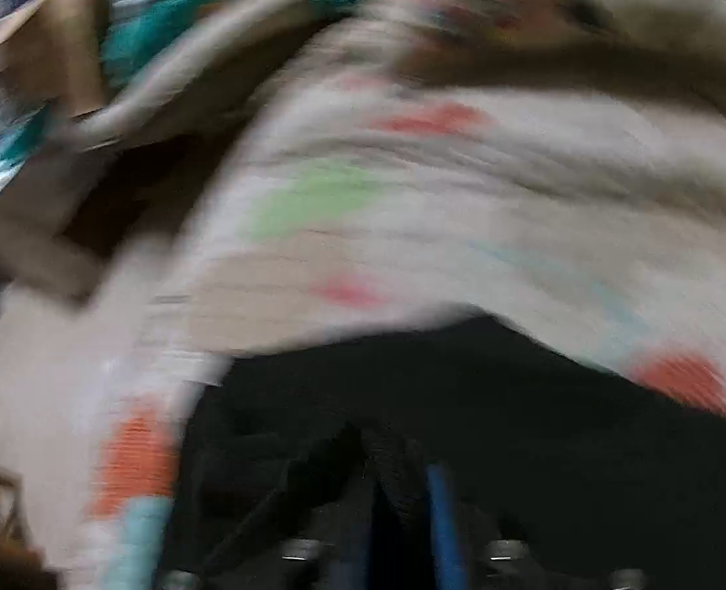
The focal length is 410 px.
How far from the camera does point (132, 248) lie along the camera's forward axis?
1036 mm

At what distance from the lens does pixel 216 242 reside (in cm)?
29.3

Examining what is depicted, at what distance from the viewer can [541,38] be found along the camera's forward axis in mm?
239

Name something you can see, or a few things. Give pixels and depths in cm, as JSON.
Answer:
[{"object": "pants", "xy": [534, 426], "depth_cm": 14.3}]

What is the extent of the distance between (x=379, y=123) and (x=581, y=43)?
18.2 cm

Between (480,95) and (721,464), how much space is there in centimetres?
30.2

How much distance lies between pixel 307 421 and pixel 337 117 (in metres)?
0.265

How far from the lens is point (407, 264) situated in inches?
8.85

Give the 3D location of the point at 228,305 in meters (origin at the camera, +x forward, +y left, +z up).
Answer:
(0.247, 0.086, -0.005)

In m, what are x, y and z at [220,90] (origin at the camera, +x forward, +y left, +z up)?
(0.462, 0.189, 0.276)

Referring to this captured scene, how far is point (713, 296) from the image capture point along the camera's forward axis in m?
0.156

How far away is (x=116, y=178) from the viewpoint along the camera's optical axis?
1018mm

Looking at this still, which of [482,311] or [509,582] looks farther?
[482,311]

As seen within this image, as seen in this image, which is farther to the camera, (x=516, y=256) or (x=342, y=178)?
(x=342, y=178)

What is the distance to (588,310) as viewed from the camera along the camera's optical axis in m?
0.179

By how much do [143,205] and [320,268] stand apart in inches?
44.69

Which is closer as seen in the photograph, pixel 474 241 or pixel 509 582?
pixel 509 582

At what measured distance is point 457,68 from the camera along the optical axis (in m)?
0.297
